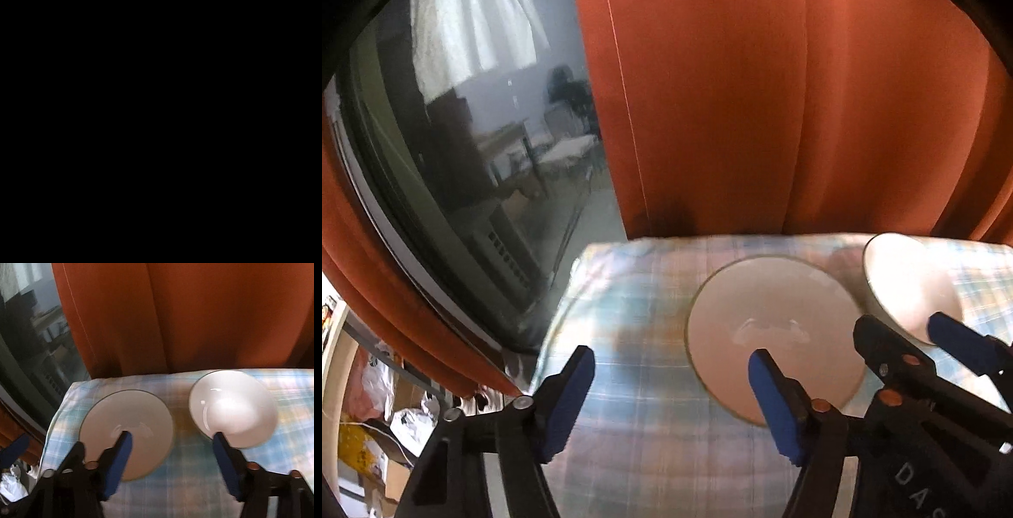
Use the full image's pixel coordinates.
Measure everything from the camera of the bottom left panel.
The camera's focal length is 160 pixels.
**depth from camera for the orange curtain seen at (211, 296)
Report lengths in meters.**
0.198 m or so.

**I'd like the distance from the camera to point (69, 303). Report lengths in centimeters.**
Depth: 23.4 cm.

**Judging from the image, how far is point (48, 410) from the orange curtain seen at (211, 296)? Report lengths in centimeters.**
Straight line: 127.1 cm.

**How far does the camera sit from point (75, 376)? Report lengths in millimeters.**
About 1499 mm.

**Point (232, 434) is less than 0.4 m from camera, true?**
Yes.

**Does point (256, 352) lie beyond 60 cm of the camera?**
No.

